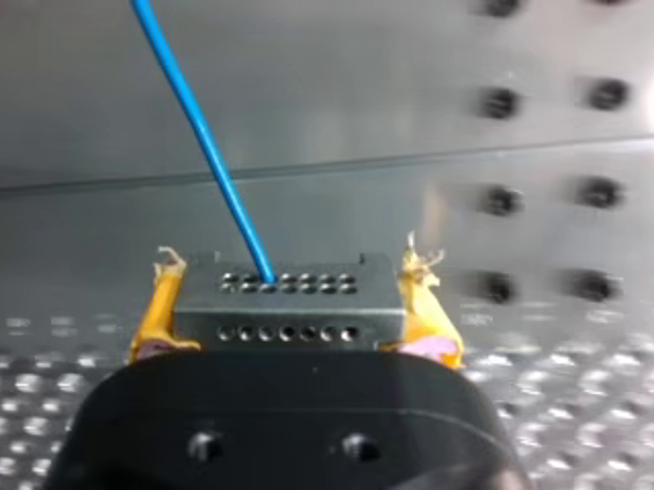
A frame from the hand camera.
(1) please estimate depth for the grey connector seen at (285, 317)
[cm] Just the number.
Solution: 10.9
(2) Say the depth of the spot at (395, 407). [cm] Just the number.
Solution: 7.6
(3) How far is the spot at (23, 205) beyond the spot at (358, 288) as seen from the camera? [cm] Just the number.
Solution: 11.6
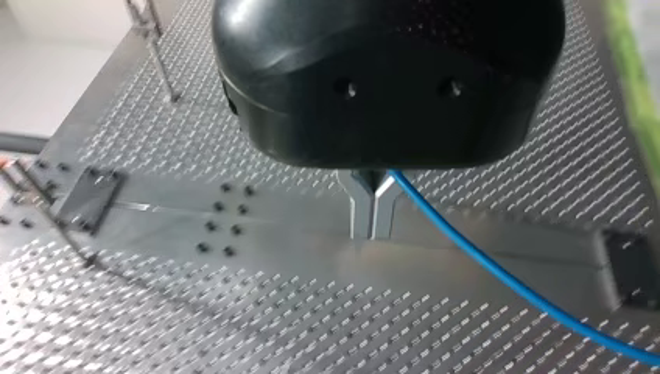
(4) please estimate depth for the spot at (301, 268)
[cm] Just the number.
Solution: 51.9
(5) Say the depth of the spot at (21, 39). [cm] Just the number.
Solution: 190.6
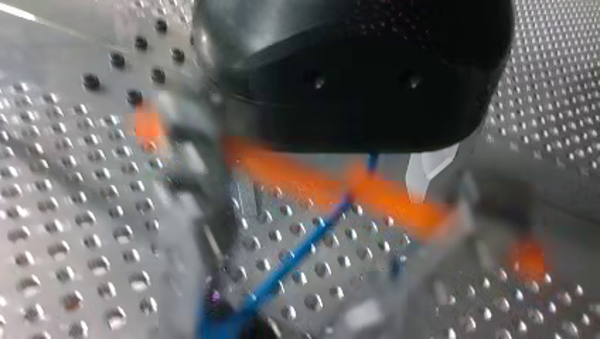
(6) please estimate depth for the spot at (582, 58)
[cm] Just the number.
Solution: 50.0
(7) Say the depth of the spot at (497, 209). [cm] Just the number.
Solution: 28.9
